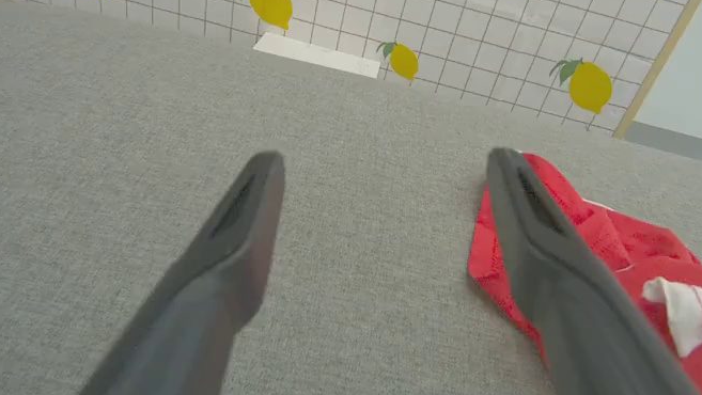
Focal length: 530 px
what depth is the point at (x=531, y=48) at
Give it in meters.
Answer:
about 0.863 m
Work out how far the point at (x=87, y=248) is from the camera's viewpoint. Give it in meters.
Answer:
about 0.239 m
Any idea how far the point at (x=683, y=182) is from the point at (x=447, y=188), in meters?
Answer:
about 0.214 m
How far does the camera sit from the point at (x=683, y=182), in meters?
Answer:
about 0.395 m
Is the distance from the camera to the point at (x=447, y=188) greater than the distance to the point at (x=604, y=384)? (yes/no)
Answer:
yes
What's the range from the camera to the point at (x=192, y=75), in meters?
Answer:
about 0.366 m
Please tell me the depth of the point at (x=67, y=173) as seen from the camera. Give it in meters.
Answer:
about 0.270 m
